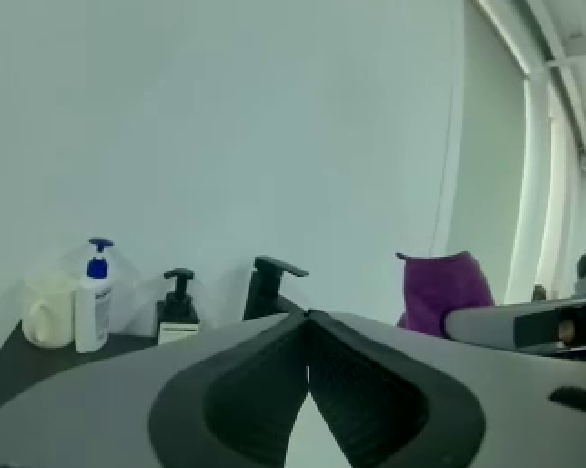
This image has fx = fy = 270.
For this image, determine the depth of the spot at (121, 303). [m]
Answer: Looks like 0.453 m.
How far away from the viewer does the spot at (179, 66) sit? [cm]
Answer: It's roughly 40.9 cm from the lens.
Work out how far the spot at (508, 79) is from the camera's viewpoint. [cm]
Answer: 151.6 cm from the camera.
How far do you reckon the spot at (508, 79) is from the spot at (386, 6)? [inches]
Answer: The distance is about 65.6 in.
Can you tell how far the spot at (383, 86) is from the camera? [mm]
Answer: Maybe 660 mm.
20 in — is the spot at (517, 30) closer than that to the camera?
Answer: no
